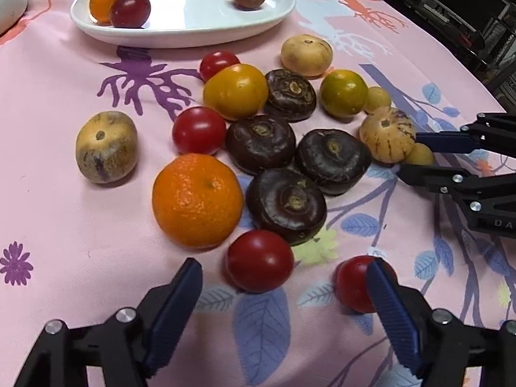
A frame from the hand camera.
Cutting the photo along a vertical line between the orange @ (198, 198) and the small brown fruit @ (106, 144), which half, left or right, would the small brown fruit @ (106, 144) end up in?
left
If columns are counted from the image's left edge, is the small brown fruit @ (106, 144)'s column number minus the orange @ (198, 198)'s positive or negative?
negative
